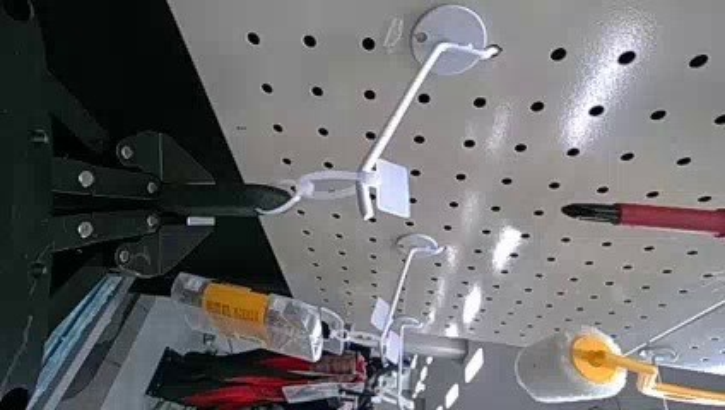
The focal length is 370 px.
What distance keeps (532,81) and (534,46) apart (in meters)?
0.018

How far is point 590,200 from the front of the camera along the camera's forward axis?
238 millimetres

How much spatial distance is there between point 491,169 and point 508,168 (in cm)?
1.0

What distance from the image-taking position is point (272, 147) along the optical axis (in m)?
0.245

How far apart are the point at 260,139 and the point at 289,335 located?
0.131 meters

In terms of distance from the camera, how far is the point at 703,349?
0.392 m

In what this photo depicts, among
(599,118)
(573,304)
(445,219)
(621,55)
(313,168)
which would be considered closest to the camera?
(621,55)

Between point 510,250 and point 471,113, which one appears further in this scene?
point 510,250

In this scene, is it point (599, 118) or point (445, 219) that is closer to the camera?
point (599, 118)

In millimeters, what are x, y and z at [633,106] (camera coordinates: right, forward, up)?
(134, 181, 48)

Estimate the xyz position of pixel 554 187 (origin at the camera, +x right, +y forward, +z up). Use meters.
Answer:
(0.123, 0.236, 0.011)

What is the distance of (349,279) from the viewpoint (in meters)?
0.386

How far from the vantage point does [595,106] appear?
185 mm

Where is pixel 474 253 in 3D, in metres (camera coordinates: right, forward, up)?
(0.094, 0.310, -0.042)

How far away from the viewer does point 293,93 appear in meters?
0.207

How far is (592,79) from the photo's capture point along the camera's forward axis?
173 millimetres

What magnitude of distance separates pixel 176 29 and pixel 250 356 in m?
0.324

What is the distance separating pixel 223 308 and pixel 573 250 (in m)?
0.261

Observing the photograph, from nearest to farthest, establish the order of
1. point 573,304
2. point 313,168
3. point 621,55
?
point 621,55, point 313,168, point 573,304

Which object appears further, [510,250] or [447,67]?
[510,250]

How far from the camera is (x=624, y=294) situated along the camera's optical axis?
0.326 m

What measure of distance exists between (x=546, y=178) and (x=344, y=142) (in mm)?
127

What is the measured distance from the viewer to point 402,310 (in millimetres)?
430
